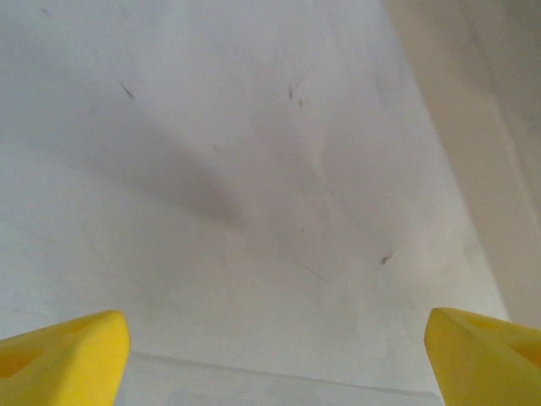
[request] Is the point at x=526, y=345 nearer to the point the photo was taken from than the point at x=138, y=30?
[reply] Yes
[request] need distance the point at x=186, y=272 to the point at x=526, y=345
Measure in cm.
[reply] 9.2 centimeters
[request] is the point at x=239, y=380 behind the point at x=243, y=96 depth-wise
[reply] Yes
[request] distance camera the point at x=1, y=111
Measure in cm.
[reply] 10.0 centimeters
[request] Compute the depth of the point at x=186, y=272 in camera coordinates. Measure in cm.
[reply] 11.1 centimeters
